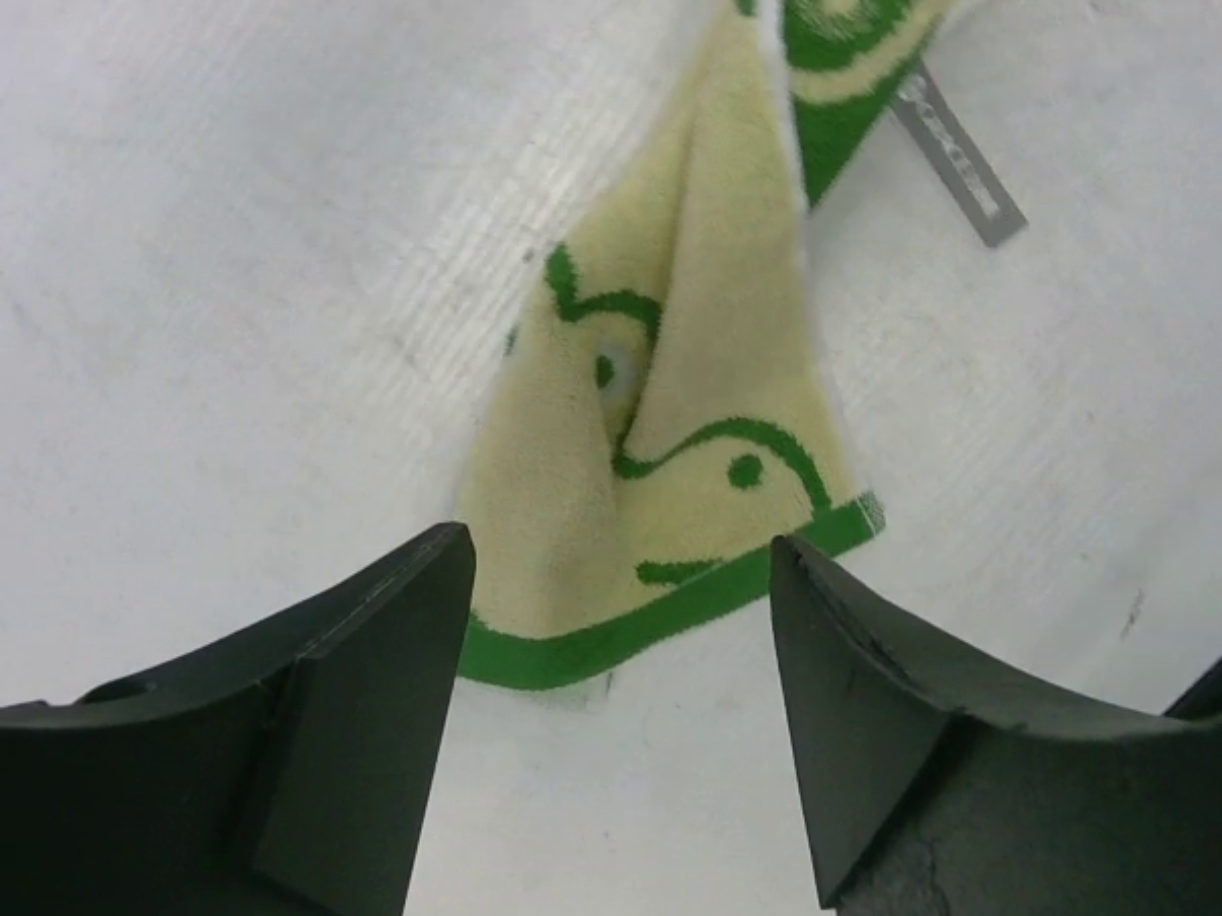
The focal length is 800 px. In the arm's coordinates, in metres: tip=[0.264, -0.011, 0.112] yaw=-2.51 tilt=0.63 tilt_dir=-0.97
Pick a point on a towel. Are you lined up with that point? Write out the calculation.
Towel: at (659, 434)
Where the gripper would land if lowered vertically: (625, 440)
Offset right in the picture ≈ 0.011 m
Offset up in the picture ≈ 0.001 m
Picture right, in the arm's axes = (cos(yaw), sin(yaw)) = (cos(-2.51), sin(-2.51)) = (-0.807, -0.590)
Picture up, in the arm's axes = (-sin(yaw), cos(yaw)) = (0.590, -0.807)
Move = offset right × picture right + offset up × picture up = 0.011 × (-0.807, -0.590) + 0.001 × (0.590, -0.807) = (-0.008, -0.007) m
Goal = tip + move = (0.264, -0.011) + (-0.008, -0.007) = (0.256, -0.018) m
Length of the move = √((-0.008)² + (-0.007)²) = 0.011 m
Lined up (within 0.02 m)? 0.011 < 0.02, so yes
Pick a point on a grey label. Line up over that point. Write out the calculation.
Grey label: at (921, 106)
Where the gripper would land if lowered vertically: (625, 440)
Offset right in the picture ≈ 0.084 m
Offset up in the picture ≈ 0.095 m
Picture right, in the arm's axes = (cos(yaw), sin(yaw)) = (cos(-2.51), sin(-2.51)) = (-0.807, -0.590)
Picture up, in the arm's axes = (-sin(yaw), cos(yaw)) = (0.590, -0.807)
Move = offset right × picture right + offset up × picture up = 0.084 × (-0.807, -0.590) + 0.095 × (0.590, -0.807) = (-0.012, -0.126) m
Goal = tip + move = (0.264, -0.011) + (-0.012, -0.126) = (0.252, -0.137) m
Length of the move = √((-0.012)² + (-0.126)²) = 0.127 m
Lined up before moving (within 0.02 m)? 0.127 ≥ 0.02, so no
